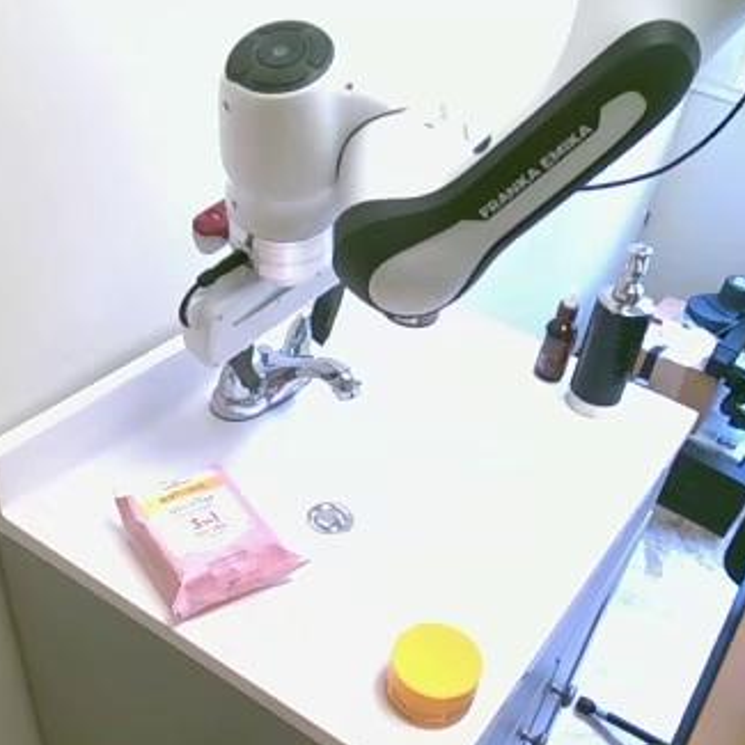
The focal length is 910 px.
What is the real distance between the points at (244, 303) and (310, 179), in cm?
13.5
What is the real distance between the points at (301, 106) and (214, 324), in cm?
19.8
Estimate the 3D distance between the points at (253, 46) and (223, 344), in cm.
23.8
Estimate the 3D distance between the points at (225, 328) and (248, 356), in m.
0.076
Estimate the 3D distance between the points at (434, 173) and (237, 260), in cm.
18.7
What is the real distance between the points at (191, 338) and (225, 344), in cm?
2.9
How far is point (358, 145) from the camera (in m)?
0.616
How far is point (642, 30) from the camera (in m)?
0.486
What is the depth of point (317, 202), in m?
0.655
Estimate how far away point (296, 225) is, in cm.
66.6
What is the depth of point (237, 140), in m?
0.606
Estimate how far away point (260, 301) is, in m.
0.747
